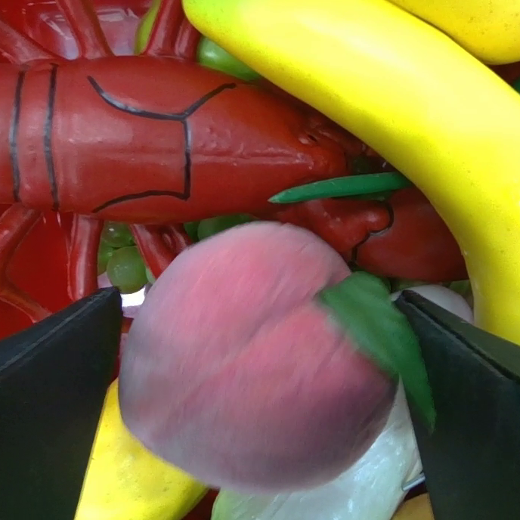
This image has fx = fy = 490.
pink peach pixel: (x=253, y=361)
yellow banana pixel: (x=447, y=146)
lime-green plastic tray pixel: No lime-green plastic tray in view.
